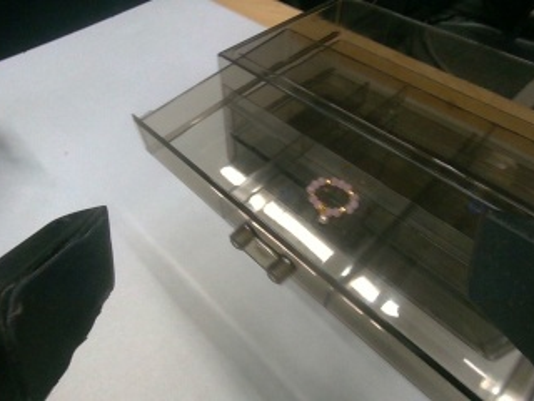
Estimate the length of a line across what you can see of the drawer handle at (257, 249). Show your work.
True size ≈ 3.4 cm
Endpoints: (235, 229), (287, 276)
Apparent size = sqrt((287 - 235)^2 + (276 - 229)^2) = 70 px
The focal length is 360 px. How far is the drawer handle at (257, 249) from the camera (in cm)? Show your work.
Depth = focal length * true size / apparent size = 360 * 3.4 / 70 = 17.5 cm
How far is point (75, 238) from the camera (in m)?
0.070
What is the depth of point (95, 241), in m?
0.075
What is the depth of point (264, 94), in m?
0.232
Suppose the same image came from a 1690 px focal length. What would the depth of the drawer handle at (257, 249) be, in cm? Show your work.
Depth = focal length * true size / apparent size = 1690 * 3.4 / 70 = 82.1 cm
